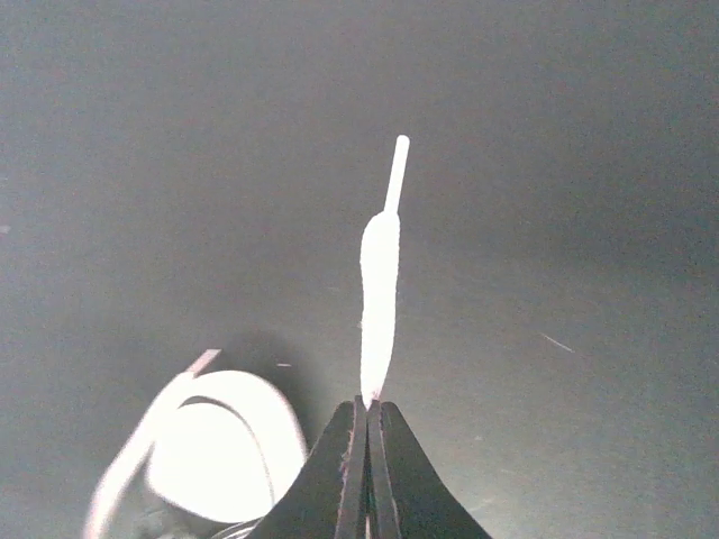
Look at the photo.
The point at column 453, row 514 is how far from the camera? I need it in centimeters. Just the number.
5.1
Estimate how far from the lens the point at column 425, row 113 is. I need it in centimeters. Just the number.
22.4
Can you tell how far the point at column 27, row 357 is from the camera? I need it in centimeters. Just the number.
30.1
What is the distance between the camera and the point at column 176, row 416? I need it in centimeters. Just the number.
20.7
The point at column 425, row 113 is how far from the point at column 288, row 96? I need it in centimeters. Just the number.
8.2
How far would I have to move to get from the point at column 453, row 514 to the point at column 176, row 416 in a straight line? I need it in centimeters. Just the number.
18.7
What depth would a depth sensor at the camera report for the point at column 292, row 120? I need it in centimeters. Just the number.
25.0
